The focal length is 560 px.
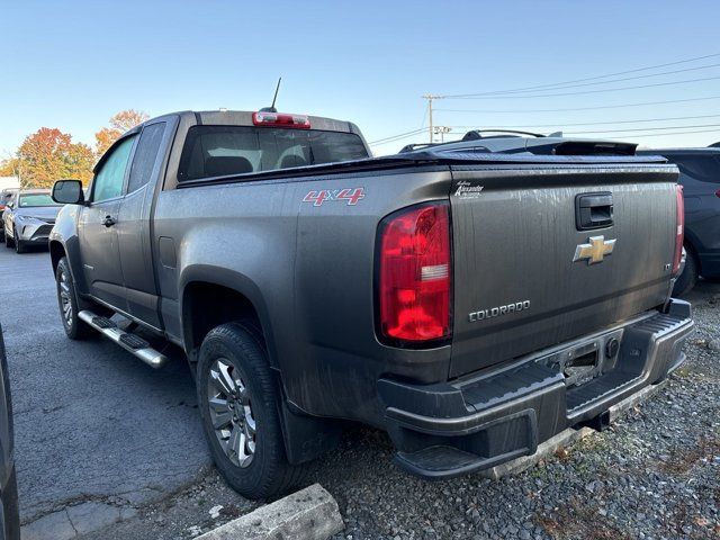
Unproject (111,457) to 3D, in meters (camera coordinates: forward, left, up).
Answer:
(3.28, 1.45, -1.09)

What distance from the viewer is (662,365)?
272 cm

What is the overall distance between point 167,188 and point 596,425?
9.03ft

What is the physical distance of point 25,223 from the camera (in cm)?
1523

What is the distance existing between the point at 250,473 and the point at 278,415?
0.40m

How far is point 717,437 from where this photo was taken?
10.6 ft

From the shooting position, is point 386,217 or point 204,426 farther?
point 204,426

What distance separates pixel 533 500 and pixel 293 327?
147 cm

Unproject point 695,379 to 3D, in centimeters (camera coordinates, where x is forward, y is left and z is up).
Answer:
(411, -246, -80)

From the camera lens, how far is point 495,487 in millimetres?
2785

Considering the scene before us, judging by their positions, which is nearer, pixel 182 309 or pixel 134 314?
pixel 182 309

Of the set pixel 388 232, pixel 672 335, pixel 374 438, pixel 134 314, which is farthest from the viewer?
pixel 134 314

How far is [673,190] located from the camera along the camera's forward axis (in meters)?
2.95

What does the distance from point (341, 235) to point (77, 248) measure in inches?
159

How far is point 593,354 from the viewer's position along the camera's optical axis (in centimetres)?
257

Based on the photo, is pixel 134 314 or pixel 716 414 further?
pixel 134 314

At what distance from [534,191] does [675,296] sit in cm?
565

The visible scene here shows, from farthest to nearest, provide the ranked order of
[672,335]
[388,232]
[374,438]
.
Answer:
[374,438]
[672,335]
[388,232]

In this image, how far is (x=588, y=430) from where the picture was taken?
3.16 m

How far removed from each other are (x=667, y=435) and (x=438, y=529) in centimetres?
166

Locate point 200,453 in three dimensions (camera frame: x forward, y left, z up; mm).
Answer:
(3314, 940, -1086)

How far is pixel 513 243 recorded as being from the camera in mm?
2107

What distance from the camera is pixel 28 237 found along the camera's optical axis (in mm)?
15203
